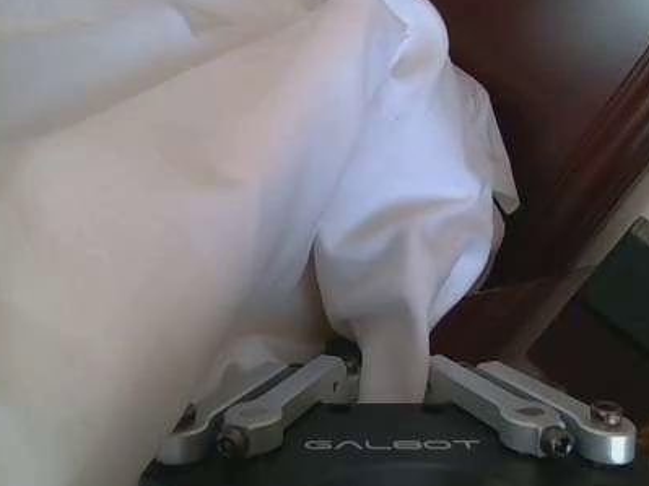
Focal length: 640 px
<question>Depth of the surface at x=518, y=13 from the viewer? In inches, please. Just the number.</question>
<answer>18.7</answer>
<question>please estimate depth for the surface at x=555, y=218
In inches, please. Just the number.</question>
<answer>19.0</answer>
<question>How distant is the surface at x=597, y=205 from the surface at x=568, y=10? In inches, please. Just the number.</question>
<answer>5.7</answer>
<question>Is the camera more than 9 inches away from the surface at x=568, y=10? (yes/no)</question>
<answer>yes</answer>
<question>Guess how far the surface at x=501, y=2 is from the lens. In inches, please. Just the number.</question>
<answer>18.9</answer>
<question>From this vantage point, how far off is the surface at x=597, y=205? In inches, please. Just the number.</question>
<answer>18.4</answer>
